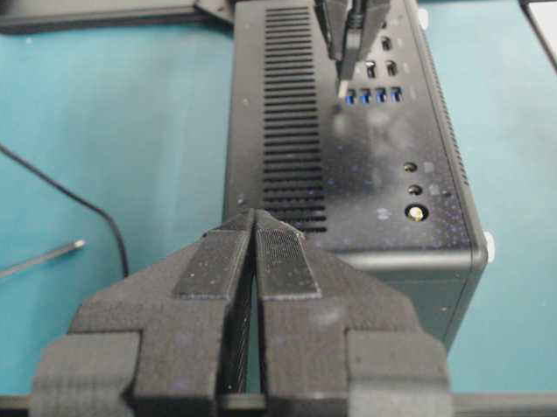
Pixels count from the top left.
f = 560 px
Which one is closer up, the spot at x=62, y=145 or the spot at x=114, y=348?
spot at x=114, y=348
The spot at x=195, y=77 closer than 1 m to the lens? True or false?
true
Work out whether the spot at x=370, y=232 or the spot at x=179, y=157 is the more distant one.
spot at x=179, y=157
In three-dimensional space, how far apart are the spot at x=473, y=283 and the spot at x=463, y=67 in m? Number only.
0.418
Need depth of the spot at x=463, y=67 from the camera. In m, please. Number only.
0.608
